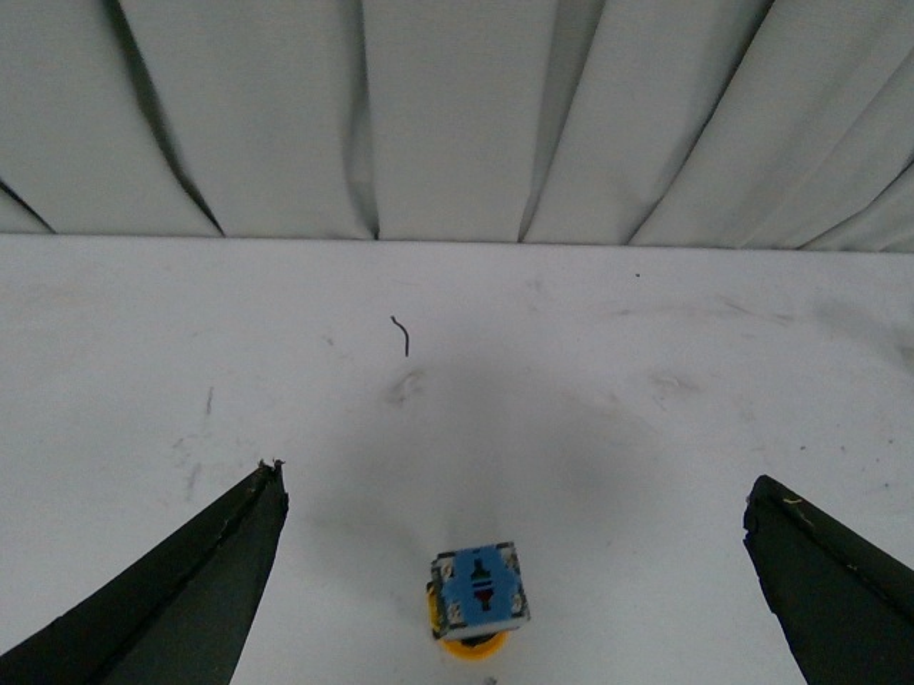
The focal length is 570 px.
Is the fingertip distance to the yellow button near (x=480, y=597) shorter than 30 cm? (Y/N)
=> Y
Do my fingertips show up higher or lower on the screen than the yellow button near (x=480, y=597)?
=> higher
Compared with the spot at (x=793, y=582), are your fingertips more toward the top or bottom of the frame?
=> top
